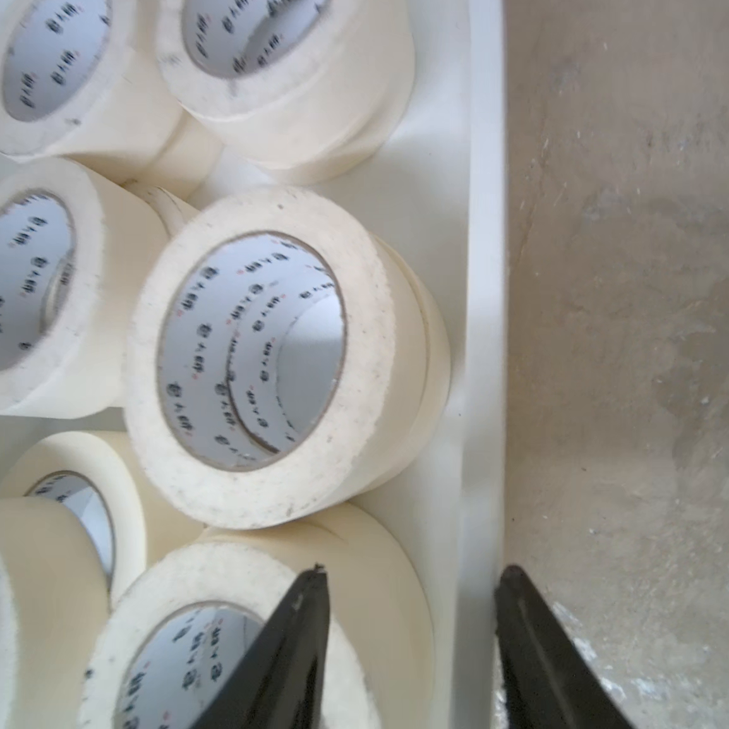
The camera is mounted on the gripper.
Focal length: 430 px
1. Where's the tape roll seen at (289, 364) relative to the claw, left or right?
left
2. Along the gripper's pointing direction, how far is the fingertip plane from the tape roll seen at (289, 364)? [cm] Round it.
14
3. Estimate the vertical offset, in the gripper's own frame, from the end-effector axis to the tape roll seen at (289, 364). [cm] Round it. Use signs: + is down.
2
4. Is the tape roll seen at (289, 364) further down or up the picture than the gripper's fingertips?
up
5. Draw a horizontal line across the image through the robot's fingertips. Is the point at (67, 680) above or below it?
below
